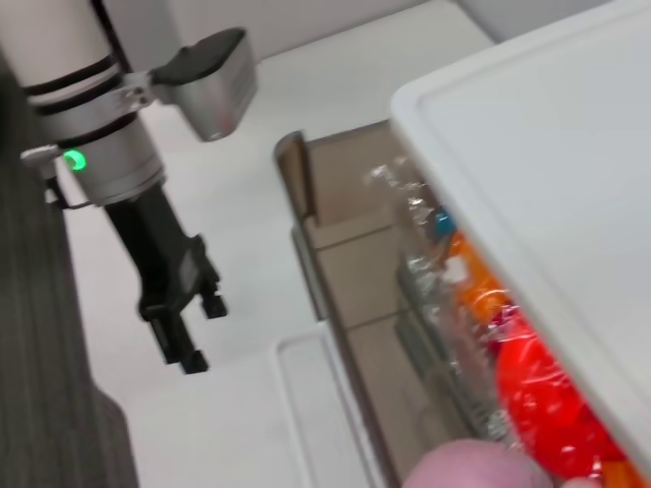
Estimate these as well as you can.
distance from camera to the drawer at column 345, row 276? 414 mm
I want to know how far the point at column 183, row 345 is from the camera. 465 mm
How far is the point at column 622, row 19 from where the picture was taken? 373 mm
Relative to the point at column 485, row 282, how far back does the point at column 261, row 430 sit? 186 mm
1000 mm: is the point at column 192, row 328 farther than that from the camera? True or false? False
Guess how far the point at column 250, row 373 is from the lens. 568 mm
